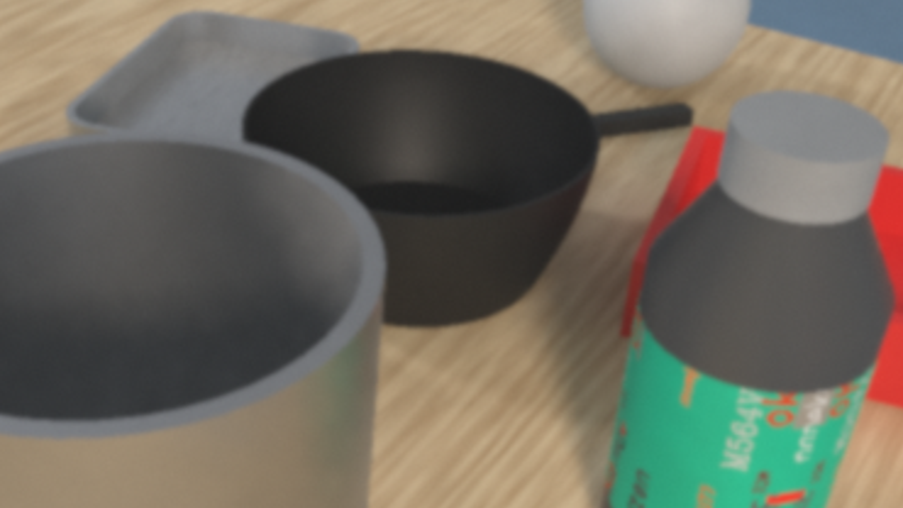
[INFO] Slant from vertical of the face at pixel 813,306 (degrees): 29
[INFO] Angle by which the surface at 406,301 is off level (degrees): 69
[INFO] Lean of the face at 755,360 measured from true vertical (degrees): 0
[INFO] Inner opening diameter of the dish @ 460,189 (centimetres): 10.7
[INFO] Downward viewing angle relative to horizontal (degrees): 33
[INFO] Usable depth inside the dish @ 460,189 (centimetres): 4.4
